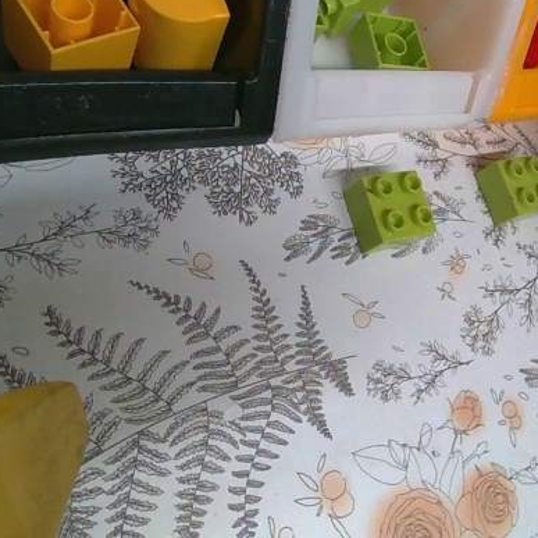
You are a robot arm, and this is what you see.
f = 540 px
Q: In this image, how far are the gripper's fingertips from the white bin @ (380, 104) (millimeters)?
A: 165
